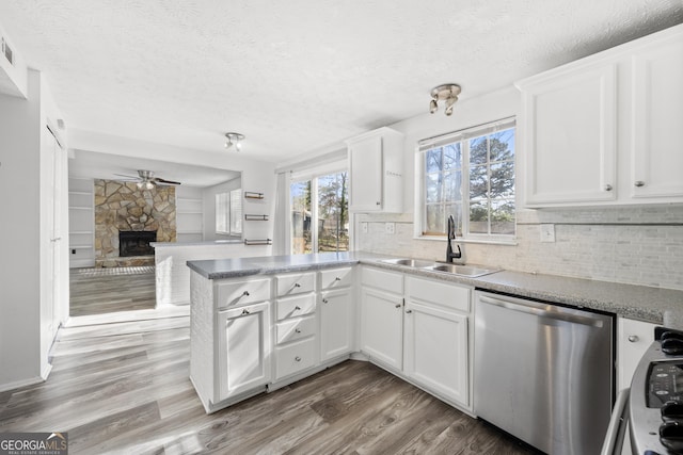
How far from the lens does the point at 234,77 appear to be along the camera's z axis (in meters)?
2.14

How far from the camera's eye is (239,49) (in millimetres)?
1801

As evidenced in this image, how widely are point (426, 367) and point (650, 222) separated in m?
1.59

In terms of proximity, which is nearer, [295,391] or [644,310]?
[644,310]

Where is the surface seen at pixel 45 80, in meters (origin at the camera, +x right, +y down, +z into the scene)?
(-2.25, -1.12, 2.21)

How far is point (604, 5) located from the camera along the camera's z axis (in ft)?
4.57

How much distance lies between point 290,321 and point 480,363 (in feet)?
4.29

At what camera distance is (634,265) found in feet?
5.50

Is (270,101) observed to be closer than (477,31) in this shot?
No

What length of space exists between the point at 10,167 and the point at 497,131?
12.0ft

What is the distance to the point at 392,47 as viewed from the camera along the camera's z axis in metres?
1.77

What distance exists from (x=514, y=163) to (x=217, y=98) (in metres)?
2.50

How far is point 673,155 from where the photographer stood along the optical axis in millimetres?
1352

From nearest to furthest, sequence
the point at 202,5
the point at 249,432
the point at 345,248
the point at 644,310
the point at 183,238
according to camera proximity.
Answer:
the point at 644,310 < the point at 202,5 < the point at 249,432 < the point at 345,248 < the point at 183,238

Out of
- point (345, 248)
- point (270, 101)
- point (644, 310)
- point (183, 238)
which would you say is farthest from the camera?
point (183, 238)

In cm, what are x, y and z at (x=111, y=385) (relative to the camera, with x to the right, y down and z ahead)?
(-172, 118, 217)

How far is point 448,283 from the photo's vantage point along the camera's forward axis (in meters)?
1.91

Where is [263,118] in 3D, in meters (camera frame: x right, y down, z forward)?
(-0.81, -1.13, 3.00)

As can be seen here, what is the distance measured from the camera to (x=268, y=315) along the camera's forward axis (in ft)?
6.77

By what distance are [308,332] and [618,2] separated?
104 inches

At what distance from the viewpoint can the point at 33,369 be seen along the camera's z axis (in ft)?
7.11

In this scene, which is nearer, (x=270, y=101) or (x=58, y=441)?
(x=58, y=441)

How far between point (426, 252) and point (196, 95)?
247 cm
